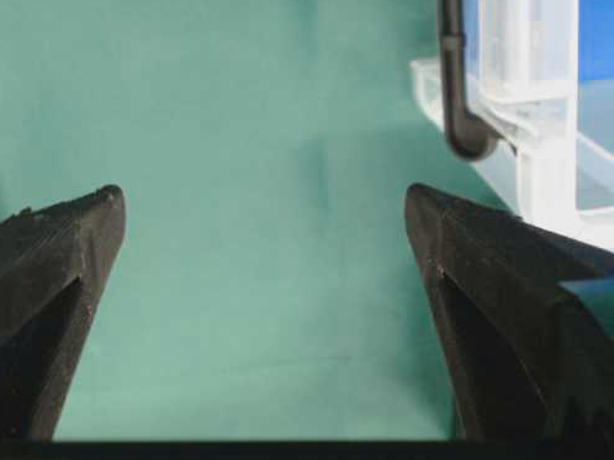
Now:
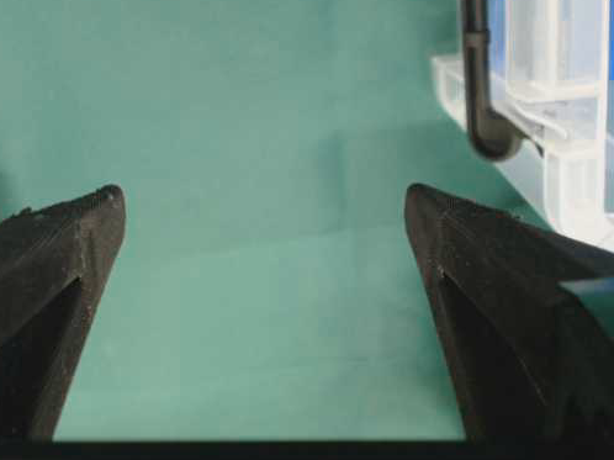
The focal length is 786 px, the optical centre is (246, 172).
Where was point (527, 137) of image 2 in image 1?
[501, 137]
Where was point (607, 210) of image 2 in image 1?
[578, 207]
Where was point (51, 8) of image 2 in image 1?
[36, 12]
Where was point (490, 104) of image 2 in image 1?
[466, 105]
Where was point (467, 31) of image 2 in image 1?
[444, 35]
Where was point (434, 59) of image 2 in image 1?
[413, 63]
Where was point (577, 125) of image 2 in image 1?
[548, 124]
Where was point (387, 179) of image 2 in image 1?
[368, 180]
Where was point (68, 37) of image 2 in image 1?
[53, 41]
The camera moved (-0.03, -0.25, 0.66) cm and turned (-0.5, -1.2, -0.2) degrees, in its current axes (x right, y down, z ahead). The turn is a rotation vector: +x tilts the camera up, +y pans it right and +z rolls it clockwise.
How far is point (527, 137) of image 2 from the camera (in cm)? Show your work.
Same point in image 1: (501, 137)
Lens distortion: small
Without the rotation = (501, 137) rotated by (0.5, 1.2, 0.2) degrees = (520, 131)
Shift in x = 520 - 527 = -7 px, too small to triangulate
Depth ≈ 28.0 cm
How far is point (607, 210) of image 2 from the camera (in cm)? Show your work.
Same point in image 1: (578, 207)
Lens distortion: small
Without the rotation = (578, 207) rotated by (0.5, 1.2, 0.2) degrees = (597, 202)
Shift in x = 597 - 607 = -10 px
Pixels from centre = 597 - 246 = 351 px
Depth = (focal length × move right - pixels from centre × move ahead) / shift = (786 × (-0.03) - 351 × 0.66) / (-10) = (-23.58 - 231.66) / (-10) = -255.24 / (-10) = 25.5 cm
